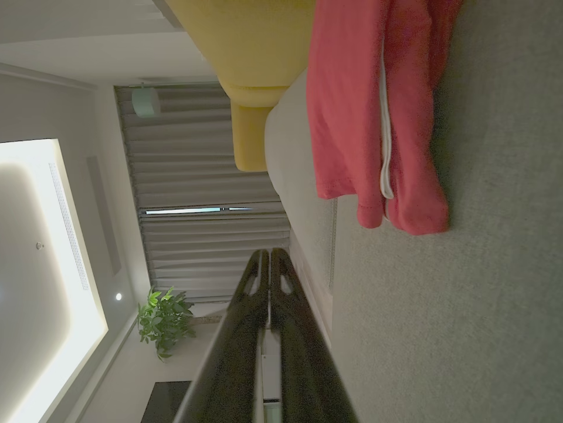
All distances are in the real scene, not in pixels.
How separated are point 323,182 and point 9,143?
2.885 metres

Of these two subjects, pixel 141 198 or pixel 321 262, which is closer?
pixel 321 262

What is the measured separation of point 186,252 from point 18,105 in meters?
2.371

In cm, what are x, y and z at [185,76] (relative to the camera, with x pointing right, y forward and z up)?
(-98.0, 298.4, 136.2)

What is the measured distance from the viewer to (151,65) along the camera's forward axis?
237.3 centimetres

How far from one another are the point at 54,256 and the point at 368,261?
3397 millimetres

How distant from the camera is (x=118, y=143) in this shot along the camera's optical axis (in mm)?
3435

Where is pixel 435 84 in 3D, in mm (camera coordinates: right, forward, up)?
(90, 178, 74)

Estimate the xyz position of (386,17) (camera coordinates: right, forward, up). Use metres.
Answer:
(0.055, 0.161, 0.102)

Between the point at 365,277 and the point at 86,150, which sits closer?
the point at 365,277

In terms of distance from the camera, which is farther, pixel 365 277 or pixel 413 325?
pixel 365 277

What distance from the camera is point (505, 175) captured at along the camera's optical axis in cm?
13.5

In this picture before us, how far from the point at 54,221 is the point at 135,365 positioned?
1.772 meters

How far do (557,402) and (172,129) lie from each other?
3.836 metres

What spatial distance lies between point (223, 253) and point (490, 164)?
401.9 centimetres

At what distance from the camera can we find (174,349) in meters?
3.282

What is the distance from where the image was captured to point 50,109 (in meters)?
2.626

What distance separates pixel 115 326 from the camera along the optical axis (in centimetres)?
351.2

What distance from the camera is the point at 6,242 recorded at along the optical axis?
219.1 centimetres

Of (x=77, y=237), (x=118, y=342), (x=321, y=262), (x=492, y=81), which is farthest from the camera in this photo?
(x=118, y=342)

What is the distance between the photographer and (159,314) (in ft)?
10.622

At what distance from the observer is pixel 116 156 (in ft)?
11.386

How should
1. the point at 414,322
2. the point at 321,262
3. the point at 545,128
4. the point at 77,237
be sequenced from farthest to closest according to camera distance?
the point at 77,237, the point at 321,262, the point at 414,322, the point at 545,128
